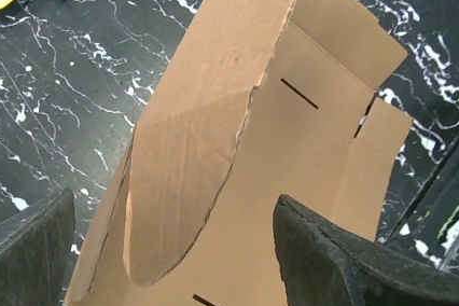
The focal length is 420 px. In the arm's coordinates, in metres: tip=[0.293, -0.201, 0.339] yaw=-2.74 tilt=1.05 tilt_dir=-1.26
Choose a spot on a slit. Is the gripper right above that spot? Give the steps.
Slit: pixel (197, 297)
Spot straight below the gripper: (171, 203)
Error right in the picture ≈ 0.055 m
Error up in the picture ≈ -0.073 m
Picture right, in the arm's axes = (cos(yaw), sin(yaw)) = (cos(-2.74), sin(-2.74)) = (-0.920, -0.391)
Picture up, in the arm's axes = (-sin(yaw), cos(yaw)) = (0.391, -0.920)
Move = error right × picture right + error up × picture up = 0.055 × (-0.920, -0.391) + (-0.073) × (0.391, -0.920) = (-0.079, 0.046) m
Target = tip + move = (0.293, -0.201) + (-0.079, 0.046) = (0.214, -0.155) m
Length of the move = √((-0.079)² + 0.046²) = 0.091 m
Lined up (within 0.02 m)? 0.091 ≥ 0.02, so no
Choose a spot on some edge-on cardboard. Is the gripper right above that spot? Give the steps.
Edge-on cardboard: pixel (262, 111)
Spot straight below the gripper: (171, 203)
Error right in the picture ≈ 0.128 m
Error up in the picture ≈ 0.107 m
Picture right, in the arm's axes = (cos(yaw), sin(yaw)) = (cos(-2.74), sin(-2.74)) = (-0.920, -0.391)
Picture up, in the arm's axes = (-sin(yaw), cos(yaw)) = (0.391, -0.920)
Move = error right × picture right + error up × picture up = 0.128 × (-0.920, -0.391) + 0.107 × (0.391, -0.920) = (-0.076, -0.148) m
Target = tip + move = (0.293, -0.201) + (-0.076, -0.148) = (0.217, -0.349) m
Length of the move = √((-0.076)² + (-0.148)²) = 0.166 m
Lined up (within 0.02 m)? 0.166 ≥ 0.02, so no
